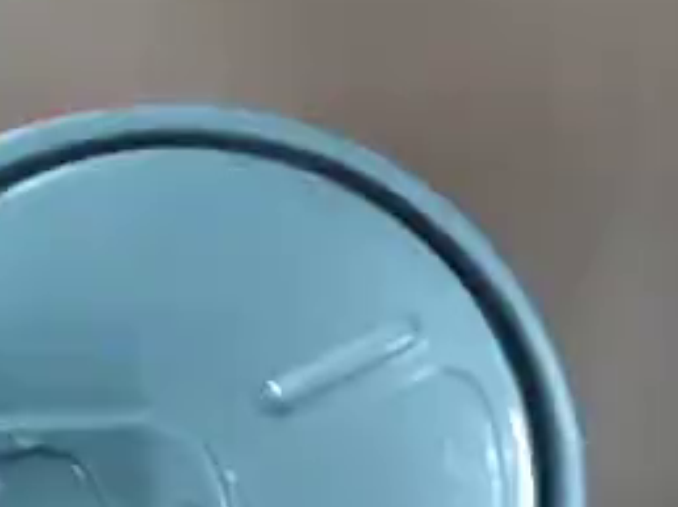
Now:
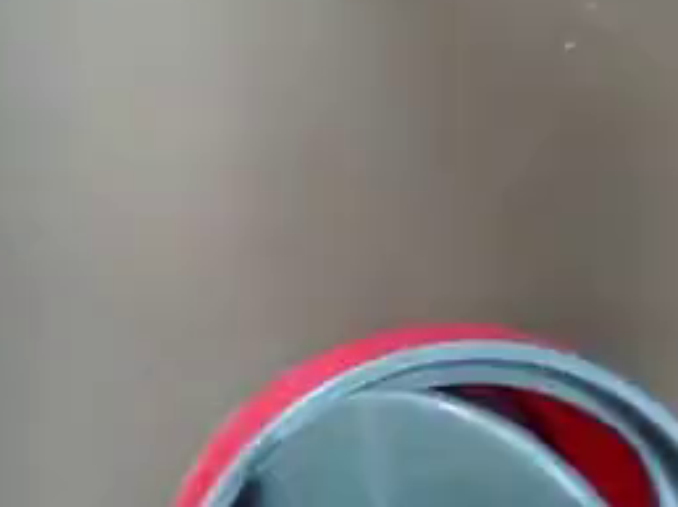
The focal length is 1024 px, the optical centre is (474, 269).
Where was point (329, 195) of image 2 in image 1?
out of view
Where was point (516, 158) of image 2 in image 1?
out of view
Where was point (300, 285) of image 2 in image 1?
[34, 95]
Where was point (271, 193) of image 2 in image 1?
out of view
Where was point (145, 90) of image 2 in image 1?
out of view
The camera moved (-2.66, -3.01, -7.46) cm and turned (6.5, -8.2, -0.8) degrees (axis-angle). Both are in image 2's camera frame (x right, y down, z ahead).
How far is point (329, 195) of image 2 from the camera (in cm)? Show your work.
Same point in image 1: out of view, so can't triangulate
Estimated depth ≈ 49.0 cm
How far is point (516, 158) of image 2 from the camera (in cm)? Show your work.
Same point in image 1: out of view, so can't triangulate
Estimated depth ≈ 51.2 cm
